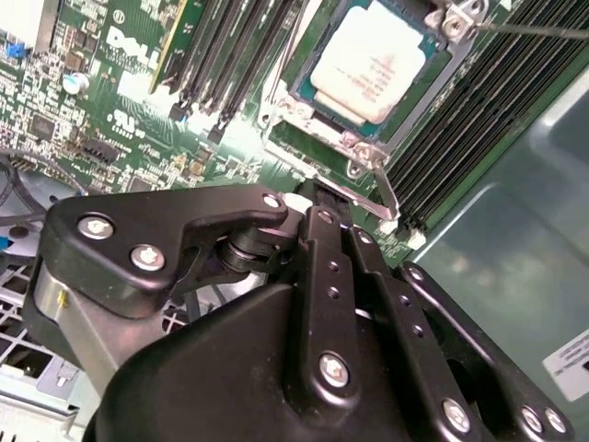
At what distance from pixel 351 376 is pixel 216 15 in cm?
16.3

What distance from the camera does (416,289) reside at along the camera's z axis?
4.56 inches

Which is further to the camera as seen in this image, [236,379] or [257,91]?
[257,91]

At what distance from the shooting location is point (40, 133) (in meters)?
0.199

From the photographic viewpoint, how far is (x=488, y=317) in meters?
0.163

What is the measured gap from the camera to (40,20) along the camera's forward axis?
0.535 feet

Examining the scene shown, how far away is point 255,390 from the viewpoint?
63 millimetres

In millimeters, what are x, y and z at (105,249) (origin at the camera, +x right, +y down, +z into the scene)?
(-36, 6, 69)

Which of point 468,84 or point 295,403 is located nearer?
point 295,403

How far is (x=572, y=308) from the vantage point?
0.132 metres

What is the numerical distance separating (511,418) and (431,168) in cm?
14.4

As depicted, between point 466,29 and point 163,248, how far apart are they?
0.165 meters

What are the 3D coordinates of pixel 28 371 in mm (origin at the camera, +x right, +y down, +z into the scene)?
(-139, 81, 189)

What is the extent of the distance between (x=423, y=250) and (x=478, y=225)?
3.9 cm

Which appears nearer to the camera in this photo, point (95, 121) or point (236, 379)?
point (236, 379)

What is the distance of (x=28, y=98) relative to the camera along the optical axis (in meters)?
0.189

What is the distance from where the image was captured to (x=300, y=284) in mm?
91
